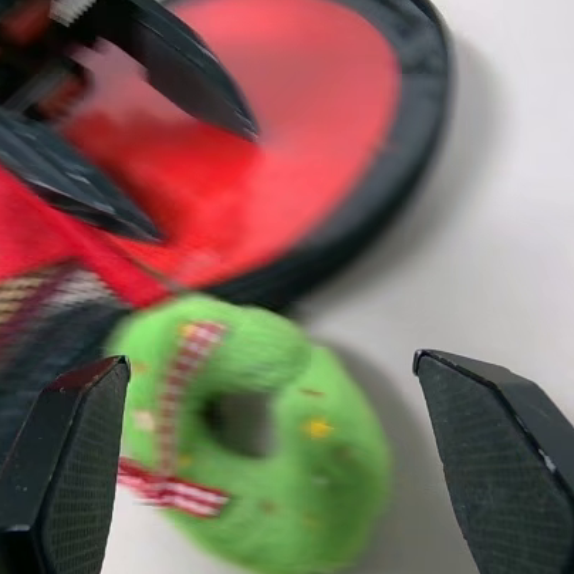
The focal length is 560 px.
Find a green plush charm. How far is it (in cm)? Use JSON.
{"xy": [291, 515], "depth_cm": 13.2}
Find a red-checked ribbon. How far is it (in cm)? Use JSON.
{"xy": [158, 488], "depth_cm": 14.3}
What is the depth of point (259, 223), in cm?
17.8
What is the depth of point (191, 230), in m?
0.183
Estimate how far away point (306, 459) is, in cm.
13.5
